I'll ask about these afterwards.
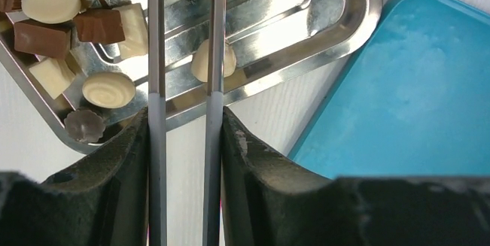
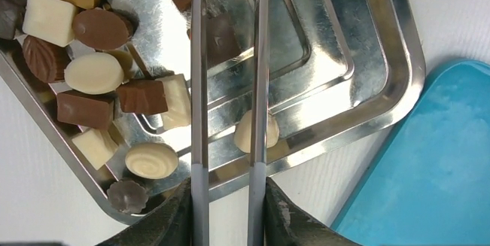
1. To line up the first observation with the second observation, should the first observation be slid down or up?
down
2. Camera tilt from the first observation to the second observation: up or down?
up
